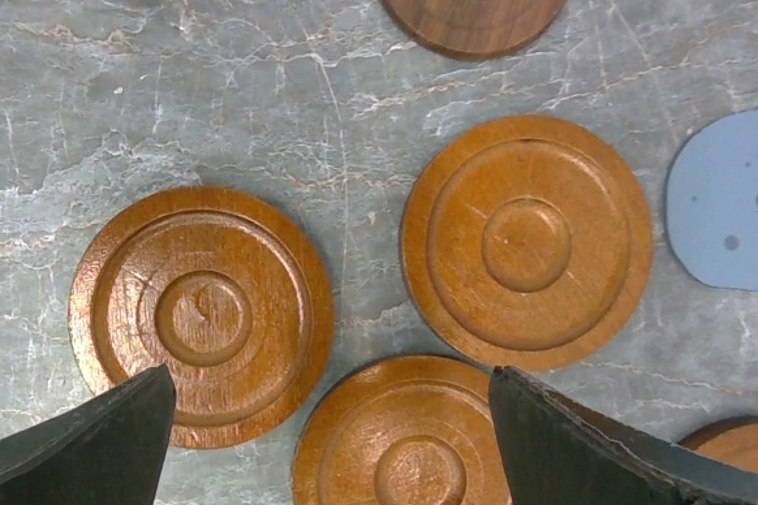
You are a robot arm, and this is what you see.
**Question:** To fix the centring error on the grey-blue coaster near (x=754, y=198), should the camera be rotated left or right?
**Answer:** Right.

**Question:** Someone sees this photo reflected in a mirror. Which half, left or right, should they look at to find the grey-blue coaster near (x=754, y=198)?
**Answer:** Left.

